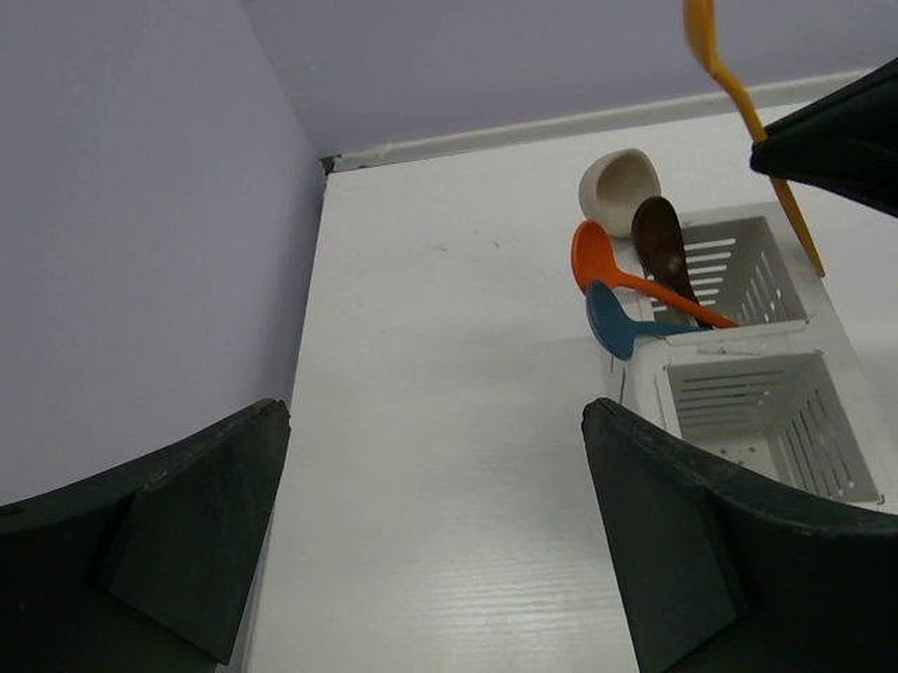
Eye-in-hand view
> Would the blue spoon near (x=615, y=330) be on the left or right hand side of a person looking over the camera's shoulder?
right
> Assuming x increases rightward, does the blue spoon near (x=615, y=330) have a larger x-coordinate than the image's centre pixel?
yes
